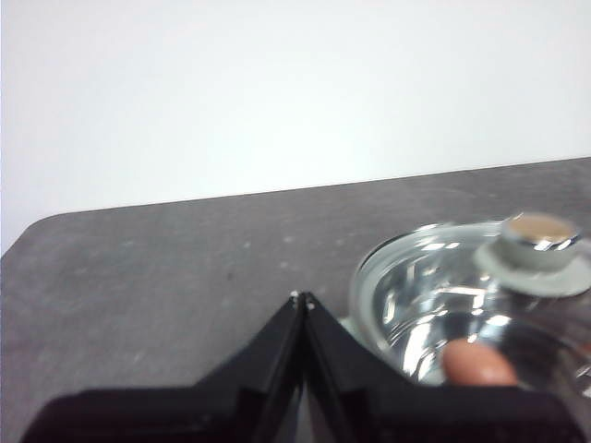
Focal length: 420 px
[request] I want the one farther from the camera, the point at 202,369 or the point at 524,74.
[reply] the point at 524,74
[request] Where along the depth axis is the point at 346,406, counting from the camera?
[reply] about 2.6 inches
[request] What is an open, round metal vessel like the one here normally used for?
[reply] Holding or cooking food
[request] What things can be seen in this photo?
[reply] A shiny metal vessel with a rounded orange-brown item and a pale knobbed object, on a dark grey surface with a dark gripper in front.
[request] More than 5.1 inches between the camera and the pot at 370,323? (Y/N)
[reply] Y
[request] How far away does the point at 476,363 sit from the point where this was shot?
[reply] about 12.1 inches
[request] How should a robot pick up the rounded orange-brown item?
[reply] Close the gripper gently around its sides and lift it straight up, without hitting the metal rim.
